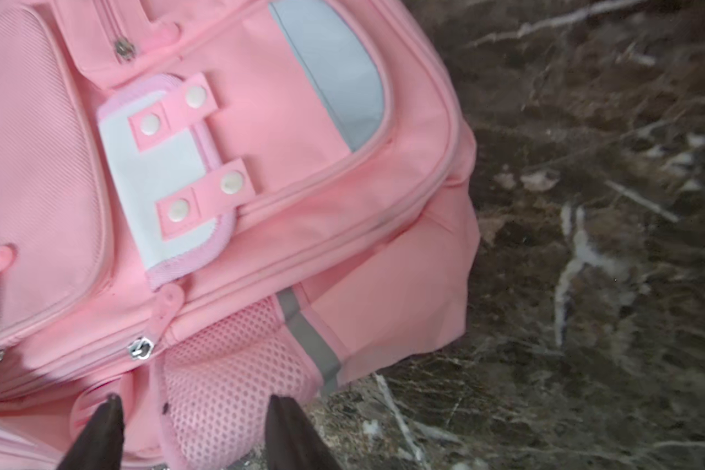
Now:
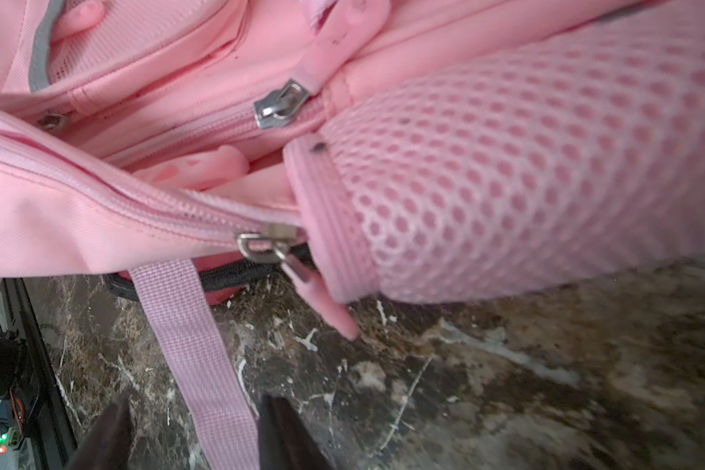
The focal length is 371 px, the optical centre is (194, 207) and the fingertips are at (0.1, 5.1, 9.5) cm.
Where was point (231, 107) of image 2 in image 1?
[114, 344]
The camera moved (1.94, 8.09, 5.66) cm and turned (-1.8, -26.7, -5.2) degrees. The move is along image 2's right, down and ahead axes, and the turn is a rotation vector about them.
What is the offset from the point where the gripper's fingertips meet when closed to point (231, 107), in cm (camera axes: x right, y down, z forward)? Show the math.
Match in image 1: (114, 344)
Lens distortion: small, but non-square pixels can throw off triangulation
Depth ~ 12.6 cm
Right of the camera ~ 1.2 cm
Down from the camera ~ -3.2 cm
Offset = (right, down, depth) - fingertips = (1.2, -3.2, 12.6) - (0.1, 5.1, 9.5) = (1.1, -8.3, 3.1) cm
Between the fingers? no
